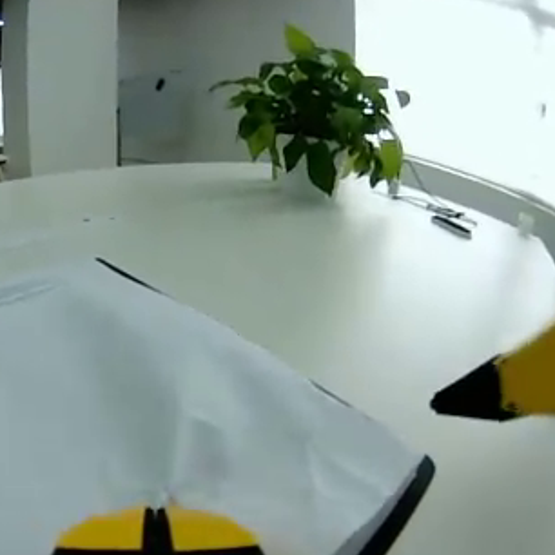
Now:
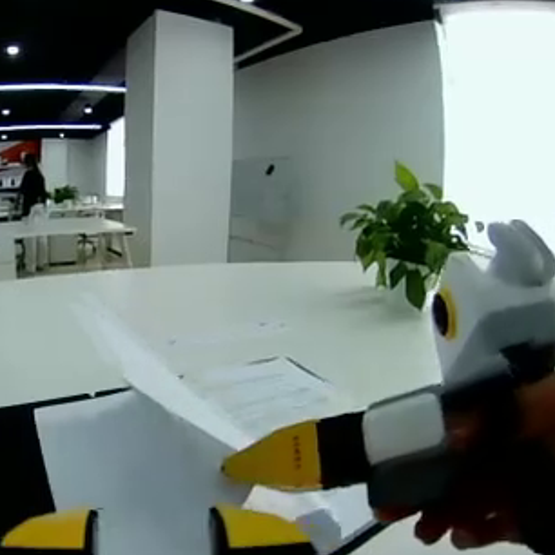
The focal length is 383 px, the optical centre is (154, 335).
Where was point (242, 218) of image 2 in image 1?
[132, 138]
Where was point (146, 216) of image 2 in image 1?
[23, 144]
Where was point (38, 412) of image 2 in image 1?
out of view
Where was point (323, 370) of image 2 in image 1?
[146, 273]
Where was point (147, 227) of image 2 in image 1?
[25, 155]
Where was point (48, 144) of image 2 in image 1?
out of view
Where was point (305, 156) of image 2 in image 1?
[199, 69]
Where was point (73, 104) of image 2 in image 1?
out of view
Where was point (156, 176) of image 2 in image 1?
[32, 101]
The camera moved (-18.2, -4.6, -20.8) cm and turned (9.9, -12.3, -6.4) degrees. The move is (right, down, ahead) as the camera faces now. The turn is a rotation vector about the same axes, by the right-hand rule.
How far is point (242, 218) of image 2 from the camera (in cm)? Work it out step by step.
Match in image 1: (132, 138)
Lens distortion: too large to triangulate
Estimated depth ≈ 372.6 cm
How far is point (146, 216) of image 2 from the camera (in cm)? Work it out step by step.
Match in image 1: (23, 144)
Lens distortion: too large to triangulate
Estimated depth ≈ 291.4 cm
